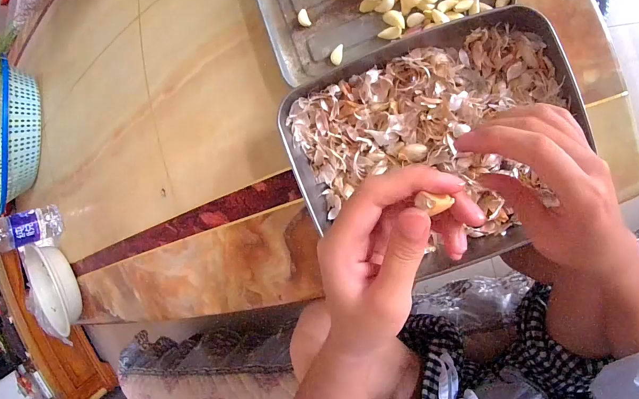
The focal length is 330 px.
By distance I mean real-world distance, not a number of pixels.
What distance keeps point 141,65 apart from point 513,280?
2.389ft

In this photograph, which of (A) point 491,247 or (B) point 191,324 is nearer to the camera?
(A) point 491,247

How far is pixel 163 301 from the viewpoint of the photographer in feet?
1.449

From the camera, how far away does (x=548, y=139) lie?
11.4 cm

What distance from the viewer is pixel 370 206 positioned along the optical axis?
142mm

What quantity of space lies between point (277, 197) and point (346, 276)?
0.666 ft

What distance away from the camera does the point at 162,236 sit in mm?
417

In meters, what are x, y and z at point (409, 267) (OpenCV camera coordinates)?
(0.040, 0.031, 0.142)

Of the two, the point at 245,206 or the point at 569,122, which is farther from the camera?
the point at 245,206

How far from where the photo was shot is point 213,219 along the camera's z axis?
0.377 m

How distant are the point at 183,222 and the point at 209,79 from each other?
0.585 ft

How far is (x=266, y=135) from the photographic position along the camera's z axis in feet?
1.090

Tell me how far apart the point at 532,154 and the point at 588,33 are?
0.794ft

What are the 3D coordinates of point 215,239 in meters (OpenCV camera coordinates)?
(-0.127, 0.049, 0.380)

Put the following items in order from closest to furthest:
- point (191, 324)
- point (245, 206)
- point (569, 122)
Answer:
point (569, 122) < point (245, 206) < point (191, 324)

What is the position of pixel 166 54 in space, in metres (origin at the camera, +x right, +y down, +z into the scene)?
(-0.206, -0.179, 0.358)

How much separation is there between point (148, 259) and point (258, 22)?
0.354 meters

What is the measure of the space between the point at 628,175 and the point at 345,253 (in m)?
0.313

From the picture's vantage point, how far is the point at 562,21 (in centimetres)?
21.5

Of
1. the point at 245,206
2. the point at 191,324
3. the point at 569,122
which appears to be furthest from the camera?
the point at 191,324

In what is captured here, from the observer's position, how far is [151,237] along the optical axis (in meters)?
0.427

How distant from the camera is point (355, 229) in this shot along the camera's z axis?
0.482 ft
